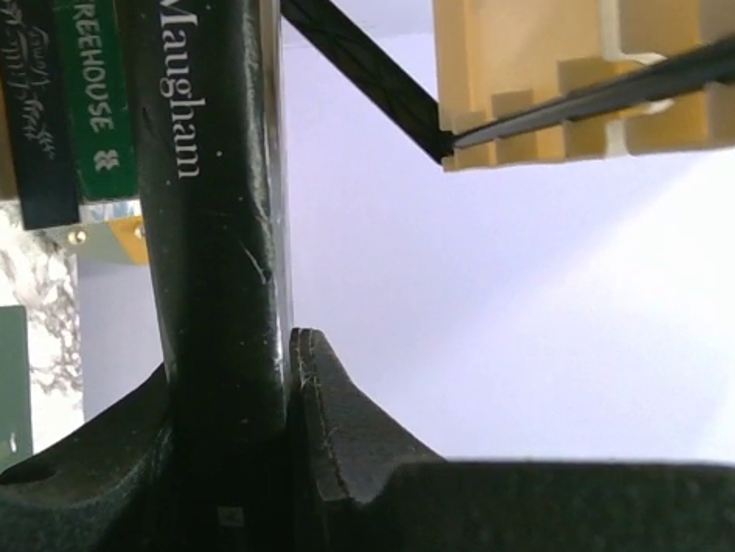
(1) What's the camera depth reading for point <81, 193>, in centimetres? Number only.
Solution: 21.5
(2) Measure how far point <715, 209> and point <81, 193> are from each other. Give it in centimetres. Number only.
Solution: 94.5
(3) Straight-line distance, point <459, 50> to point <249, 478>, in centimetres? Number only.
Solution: 33.5
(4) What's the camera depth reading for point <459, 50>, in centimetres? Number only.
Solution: 38.3
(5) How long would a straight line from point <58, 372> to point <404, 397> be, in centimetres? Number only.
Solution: 46.1
